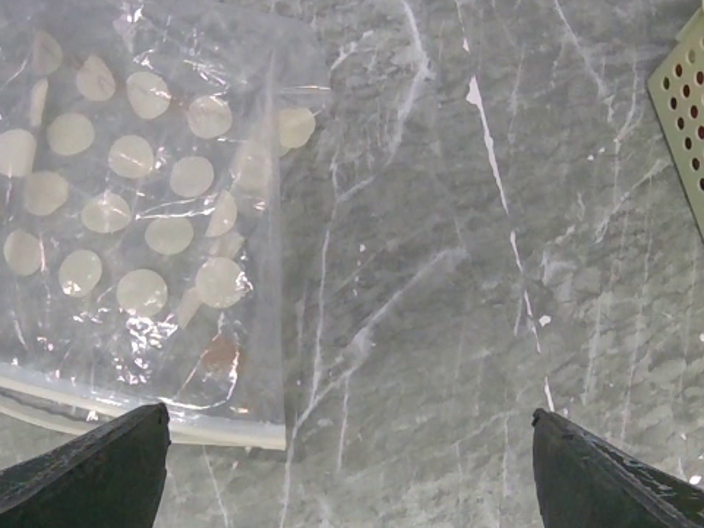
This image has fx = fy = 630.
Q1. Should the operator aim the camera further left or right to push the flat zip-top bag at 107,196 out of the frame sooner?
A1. right

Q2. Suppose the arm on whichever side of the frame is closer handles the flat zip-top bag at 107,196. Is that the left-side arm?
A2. yes

